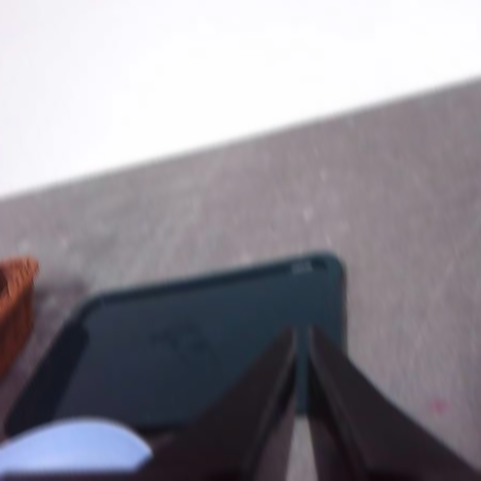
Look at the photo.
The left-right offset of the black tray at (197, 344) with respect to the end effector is 3.3 in to the left.
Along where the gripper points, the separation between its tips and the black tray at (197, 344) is 8.9 in.
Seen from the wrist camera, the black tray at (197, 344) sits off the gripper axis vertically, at 6.3 in down.
